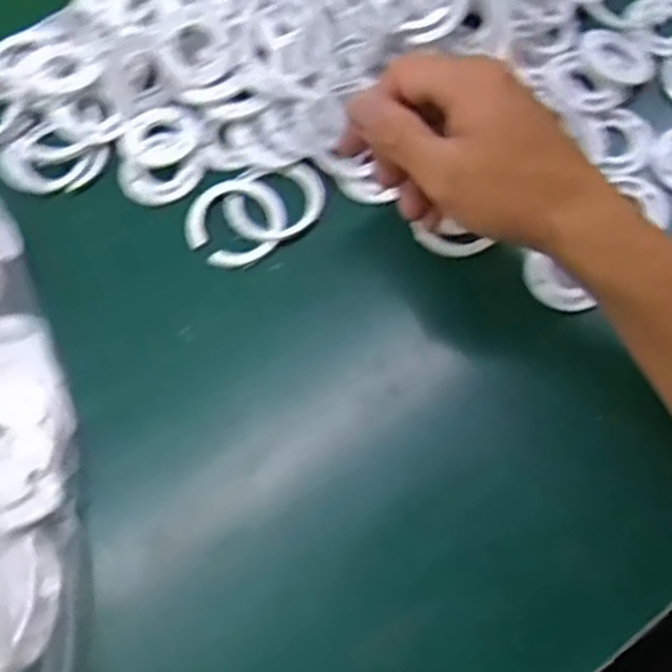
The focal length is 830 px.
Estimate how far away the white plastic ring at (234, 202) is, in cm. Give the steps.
Endpoints: (184, 226), (282, 226)
Physical size ≈ 5.4 cm
Size in the image = 282 - 184 = 98 px
Depth = focal length · physical size / size in the image = 830 · 5.4 / 98 = 45.7 cm
